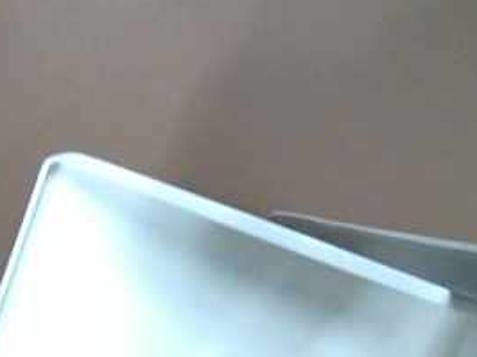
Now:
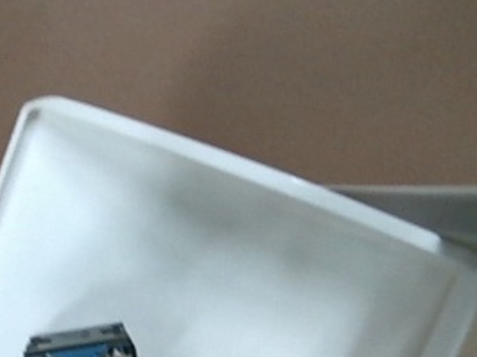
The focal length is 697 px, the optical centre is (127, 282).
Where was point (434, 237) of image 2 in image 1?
[445, 292]
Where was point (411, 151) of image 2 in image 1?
[419, 173]
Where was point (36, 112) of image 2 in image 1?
[56, 166]
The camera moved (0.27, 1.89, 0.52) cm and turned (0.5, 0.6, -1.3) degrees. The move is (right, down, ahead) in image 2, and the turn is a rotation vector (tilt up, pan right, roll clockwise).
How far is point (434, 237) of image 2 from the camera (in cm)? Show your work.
Match in image 1: (445, 292)
Lens distortion: small
With the camera's turn undone = (445, 292) rotated by (-0.5, -0.6, 1.3) degrees = (436, 305)
Parallax in y = 305 - 237 = 68 px
Pixels from centre = 305 - 282 = 23 px
Depth = (focal length · move down - pixels from centre · move ahead) / parallax = (697 · 1.89 - 23 · 0.52) / 68 = (1317.33 - 11.96) / 68 = 1305.37 / 68 = 19.2 cm
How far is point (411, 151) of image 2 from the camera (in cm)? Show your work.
Match in image 1: (419, 173)
Lens distortion: small
With the camera's turn undone = (419, 173) rotated by (-0.5, -0.6, 1.3) degrees = (412, 186)
Parallax in y = 186 - 151 = 35 px
Pixels from centre = 186 - 282 = -96 px
Depth = (focal length · move down - pixels from centre · move ahead) / parallax = (697 · 1.89 - (-96) · 0.52) / 35 = (1317.33 - (-49.92)) / 35 = 1367.25 / 35 = 39.1 cm
